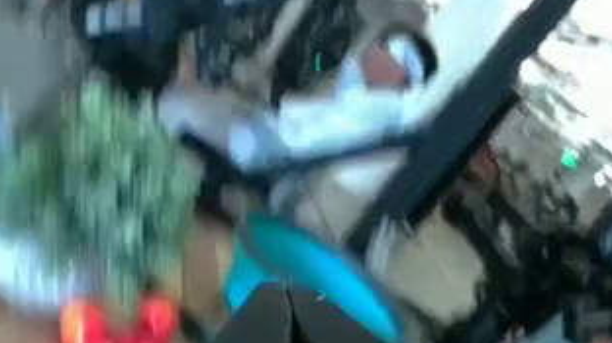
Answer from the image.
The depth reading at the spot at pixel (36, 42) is 0.391 metres.
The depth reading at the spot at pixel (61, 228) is 0.354 metres.
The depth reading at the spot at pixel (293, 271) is 0.737 metres.
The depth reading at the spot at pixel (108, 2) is 0.547 metres.
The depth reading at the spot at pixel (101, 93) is 0.383 metres.
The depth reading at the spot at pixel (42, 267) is 0.367 metres.
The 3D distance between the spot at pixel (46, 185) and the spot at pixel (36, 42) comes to 0.104 metres.
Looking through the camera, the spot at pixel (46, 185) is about 0.346 metres away.
